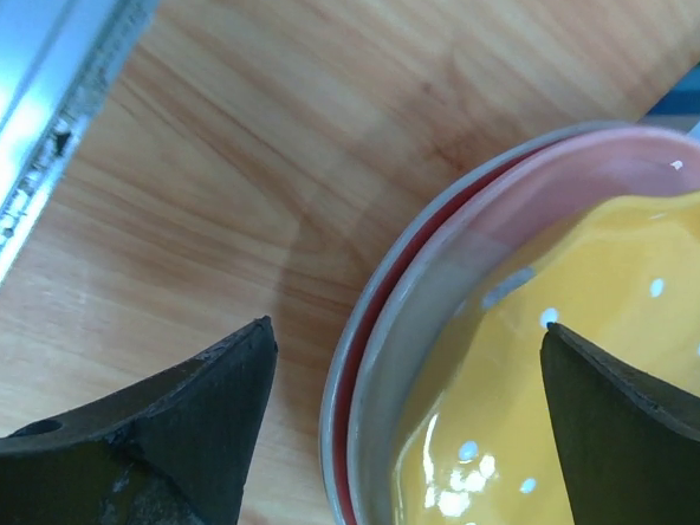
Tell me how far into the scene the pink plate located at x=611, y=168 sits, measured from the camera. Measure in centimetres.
17
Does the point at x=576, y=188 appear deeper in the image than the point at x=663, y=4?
No
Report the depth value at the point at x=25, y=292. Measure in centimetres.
16
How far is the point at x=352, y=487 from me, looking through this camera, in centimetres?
17
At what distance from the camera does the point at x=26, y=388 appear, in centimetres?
17
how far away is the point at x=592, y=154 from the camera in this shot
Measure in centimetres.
16
